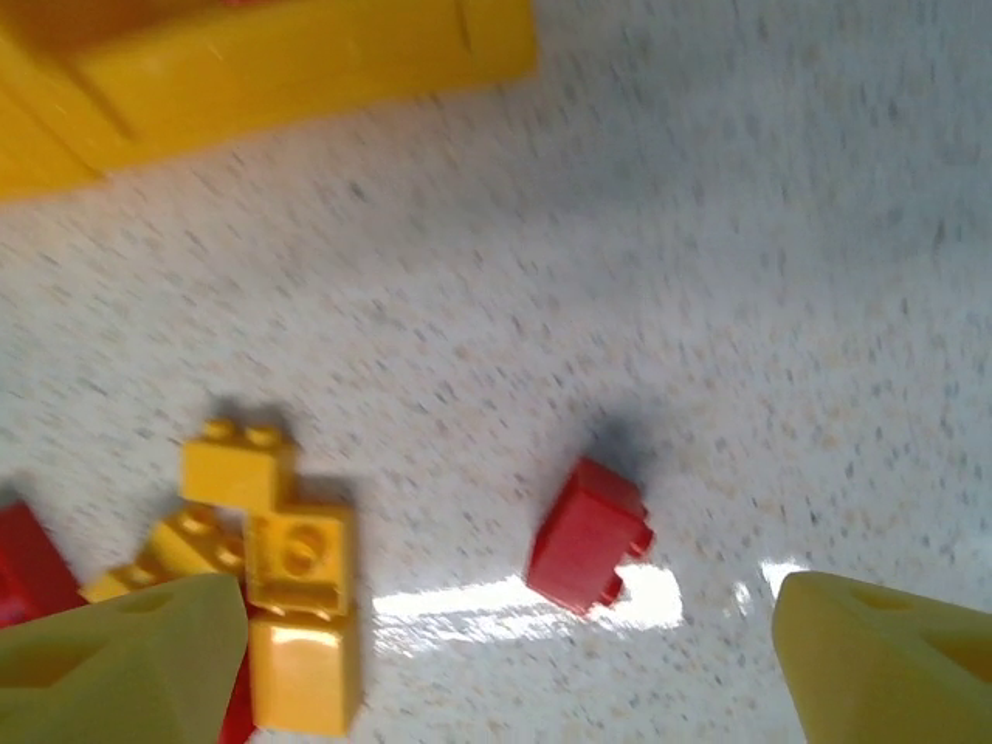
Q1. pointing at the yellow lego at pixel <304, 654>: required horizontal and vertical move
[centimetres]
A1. 6.3 cm left, 9.2 cm down

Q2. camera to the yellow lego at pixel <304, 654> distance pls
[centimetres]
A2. 19.2 cm

